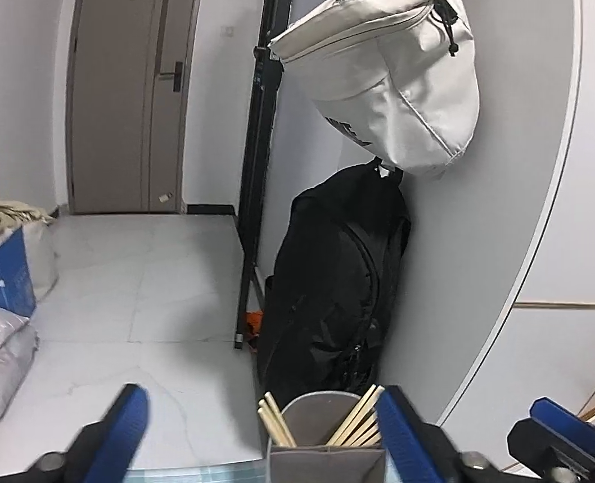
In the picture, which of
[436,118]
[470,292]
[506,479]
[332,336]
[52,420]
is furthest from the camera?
[52,420]

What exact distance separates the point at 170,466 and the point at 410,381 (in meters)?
0.652

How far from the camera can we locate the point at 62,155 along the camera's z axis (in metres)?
1.958

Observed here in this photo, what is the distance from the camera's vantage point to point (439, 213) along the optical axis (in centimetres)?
44.9

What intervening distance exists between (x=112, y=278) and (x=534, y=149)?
5.440ft

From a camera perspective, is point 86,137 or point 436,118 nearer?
point 436,118

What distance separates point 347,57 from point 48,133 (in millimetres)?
2306

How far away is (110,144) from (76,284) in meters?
1.166

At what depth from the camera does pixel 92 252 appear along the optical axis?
5.547 ft

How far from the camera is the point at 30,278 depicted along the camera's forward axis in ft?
3.705

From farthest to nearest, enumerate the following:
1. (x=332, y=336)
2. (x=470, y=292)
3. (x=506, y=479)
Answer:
(x=332, y=336)
(x=470, y=292)
(x=506, y=479)

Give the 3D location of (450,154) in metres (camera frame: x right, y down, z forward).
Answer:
(0.169, -0.101, 0.352)

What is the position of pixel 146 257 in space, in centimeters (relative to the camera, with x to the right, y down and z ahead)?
(-80.0, 6.7, 172.6)

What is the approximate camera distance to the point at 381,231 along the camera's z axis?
466mm

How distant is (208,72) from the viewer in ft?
6.872

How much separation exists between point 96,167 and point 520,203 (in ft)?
8.133

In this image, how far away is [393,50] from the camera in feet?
0.983

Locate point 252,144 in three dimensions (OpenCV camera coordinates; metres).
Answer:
(-0.259, -0.602, 2.056)

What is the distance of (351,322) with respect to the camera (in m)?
0.455

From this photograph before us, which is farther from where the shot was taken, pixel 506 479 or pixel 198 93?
pixel 198 93

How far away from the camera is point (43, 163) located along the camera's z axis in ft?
5.757

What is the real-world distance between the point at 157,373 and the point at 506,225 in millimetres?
1054

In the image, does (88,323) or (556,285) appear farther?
(88,323)
